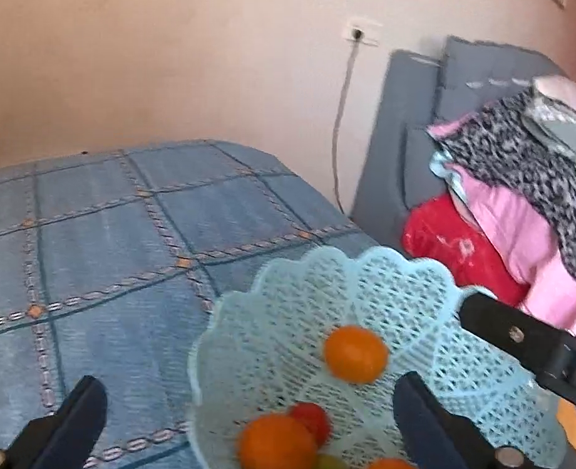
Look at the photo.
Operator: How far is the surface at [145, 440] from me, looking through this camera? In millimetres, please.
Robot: 184 millimetres
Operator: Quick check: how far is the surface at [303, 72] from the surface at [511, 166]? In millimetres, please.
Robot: 805 millimetres
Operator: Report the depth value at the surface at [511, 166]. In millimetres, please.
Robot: 1195 millimetres
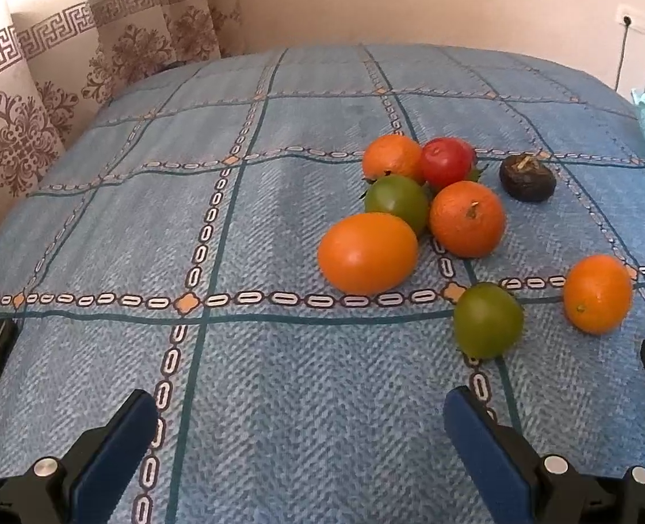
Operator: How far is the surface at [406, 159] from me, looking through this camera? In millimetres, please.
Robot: 182 millimetres
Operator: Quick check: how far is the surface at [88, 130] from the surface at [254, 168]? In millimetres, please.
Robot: 269 millimetres
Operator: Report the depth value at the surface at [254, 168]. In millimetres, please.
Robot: 236 millimetres
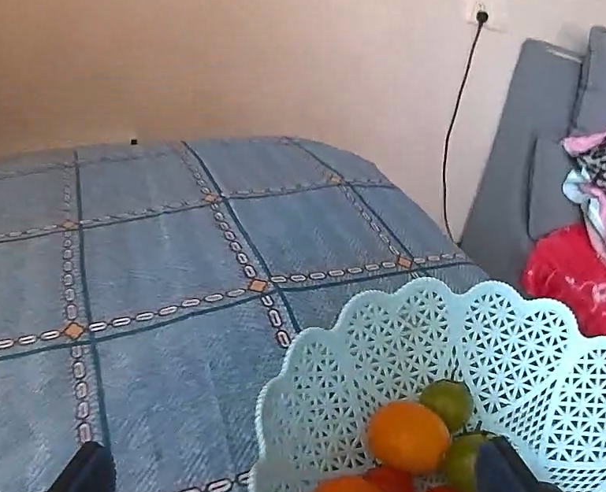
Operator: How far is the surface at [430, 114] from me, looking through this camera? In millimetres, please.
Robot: 1400 millimetres
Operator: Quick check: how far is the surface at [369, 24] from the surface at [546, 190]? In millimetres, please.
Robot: 725 millimetres
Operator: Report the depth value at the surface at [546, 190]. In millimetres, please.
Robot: 1363 millimetres
